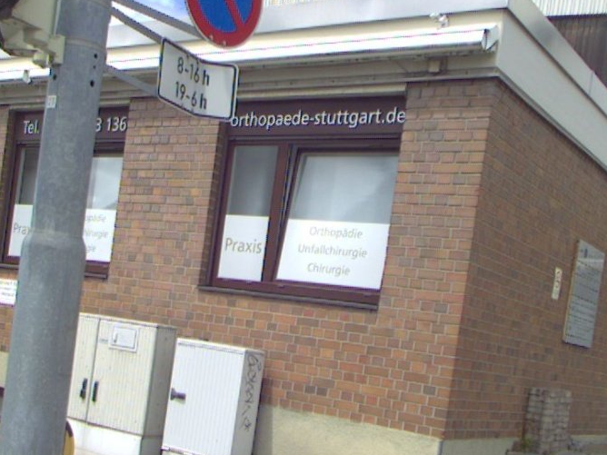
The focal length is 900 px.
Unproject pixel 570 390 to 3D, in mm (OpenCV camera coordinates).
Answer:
(2878, 1698, 9807)

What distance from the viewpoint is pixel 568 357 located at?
31.4 ft

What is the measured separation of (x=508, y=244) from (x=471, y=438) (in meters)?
1.62

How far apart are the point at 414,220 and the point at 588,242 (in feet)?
10.2

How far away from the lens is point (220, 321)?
8.55m

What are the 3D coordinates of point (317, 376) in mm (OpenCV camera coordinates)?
(124, 1267, 7881)

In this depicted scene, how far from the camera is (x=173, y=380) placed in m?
8.22

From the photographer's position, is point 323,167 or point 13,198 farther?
point 13,198

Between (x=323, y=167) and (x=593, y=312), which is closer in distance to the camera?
(x=323, y=167)

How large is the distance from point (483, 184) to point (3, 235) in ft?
19.6

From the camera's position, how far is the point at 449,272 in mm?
7391

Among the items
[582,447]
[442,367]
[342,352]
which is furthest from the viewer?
[582,447]

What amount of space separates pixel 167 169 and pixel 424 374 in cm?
347

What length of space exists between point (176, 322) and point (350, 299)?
6.19 ft

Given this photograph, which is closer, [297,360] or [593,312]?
[297,360]

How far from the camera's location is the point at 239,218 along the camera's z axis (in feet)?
29.0

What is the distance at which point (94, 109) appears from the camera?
300cm

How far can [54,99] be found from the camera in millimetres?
2950

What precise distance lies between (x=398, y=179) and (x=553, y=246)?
78.0 inches

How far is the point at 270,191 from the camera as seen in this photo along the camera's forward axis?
28.9 ft

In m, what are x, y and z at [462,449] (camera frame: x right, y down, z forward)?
(1.34, 1.79, 7.47)

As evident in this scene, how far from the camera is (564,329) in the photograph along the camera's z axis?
9462 mm

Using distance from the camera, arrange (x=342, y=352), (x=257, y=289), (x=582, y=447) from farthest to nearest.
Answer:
(x=582, y=447) → (x=257, y=289) → (x=342, y=352)
